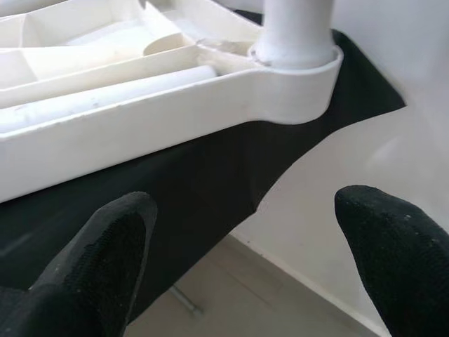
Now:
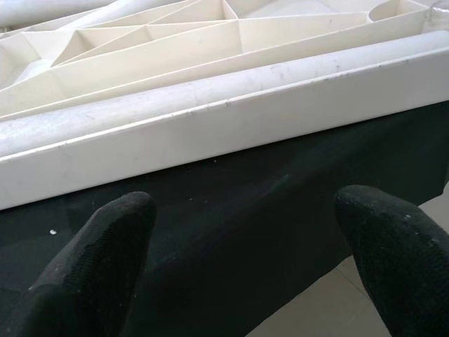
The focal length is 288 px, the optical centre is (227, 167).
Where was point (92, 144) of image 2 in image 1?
out of view
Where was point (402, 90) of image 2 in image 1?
[165, 124]
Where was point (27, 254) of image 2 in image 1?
out of view
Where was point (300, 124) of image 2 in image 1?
[67, 165]
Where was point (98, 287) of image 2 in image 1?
on the gripper
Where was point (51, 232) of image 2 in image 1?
out of view
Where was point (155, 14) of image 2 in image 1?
out of view
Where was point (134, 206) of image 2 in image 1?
on the gripper
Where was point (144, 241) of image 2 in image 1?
on the gripper
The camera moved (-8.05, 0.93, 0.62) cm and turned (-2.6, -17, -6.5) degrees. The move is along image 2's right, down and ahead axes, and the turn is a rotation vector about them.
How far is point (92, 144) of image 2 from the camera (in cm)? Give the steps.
Match in image 1: out of view, so can't triangulate
Estimated depth ≈ 16.3 cm
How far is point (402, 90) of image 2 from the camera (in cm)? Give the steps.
Match in image 1: (165, 124)
Lens distortion: small
Corrected for the turn = (165, 124) rotated by (2.6, 17, 6.5) degrees = (257, 109)
Shift in x = 257 - 402 = -145 px
Pixels from centre = 257 - 227 = 30 px
Depth = (focal length * move right - pixels from centre * move ahead) / shift = (288 * (-8.05) - 30 * 0.62) / (-145) = (-2318.4 - 18.6) / (-145) = -2337 / (-145) = 16.1 cm
